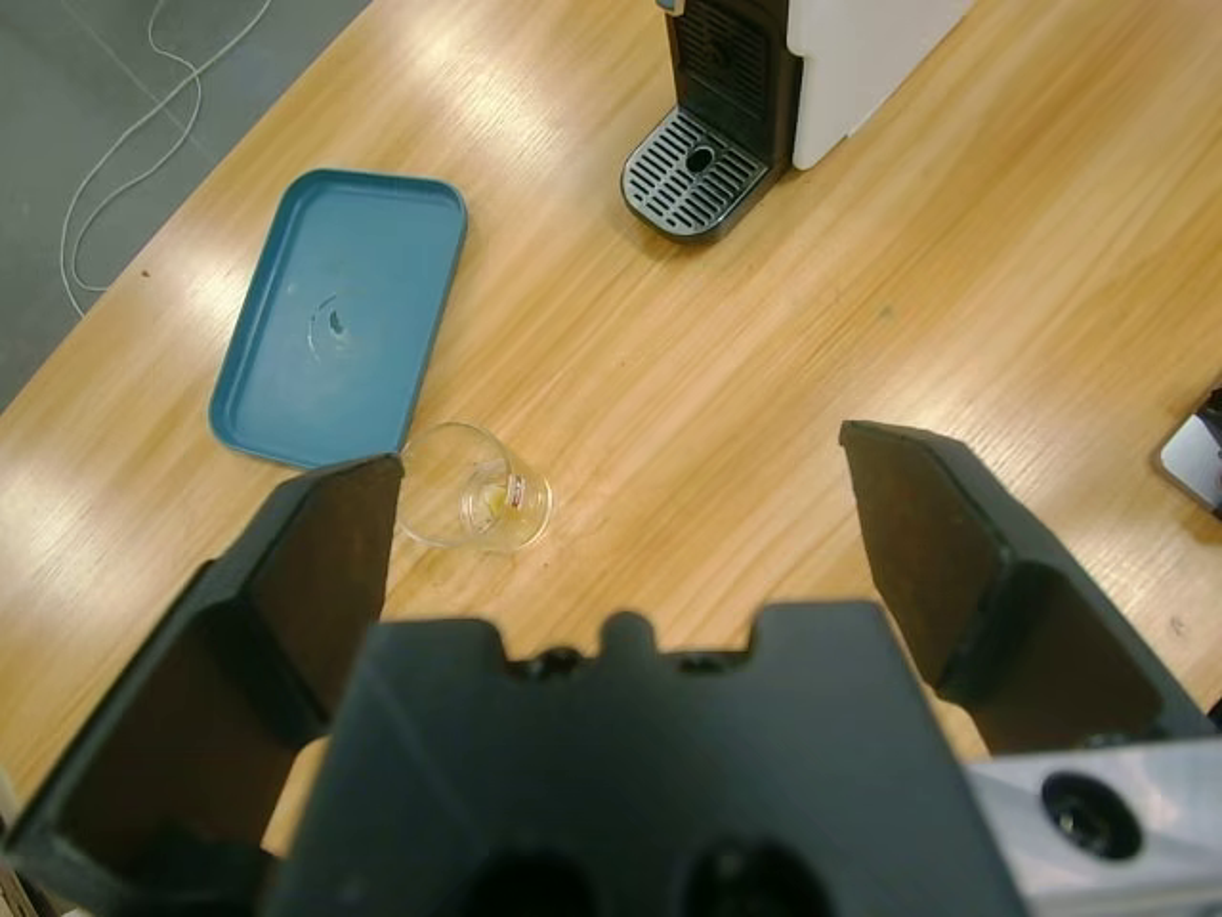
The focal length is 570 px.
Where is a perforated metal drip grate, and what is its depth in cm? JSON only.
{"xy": [690, 176], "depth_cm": 37.9}
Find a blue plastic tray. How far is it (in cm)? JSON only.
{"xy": [325, 363], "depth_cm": 44.0}
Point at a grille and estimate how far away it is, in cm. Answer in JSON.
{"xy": [722, 46], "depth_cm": 31.2}
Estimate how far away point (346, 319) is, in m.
0.44
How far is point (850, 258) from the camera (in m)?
0.37
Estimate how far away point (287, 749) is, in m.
0.08
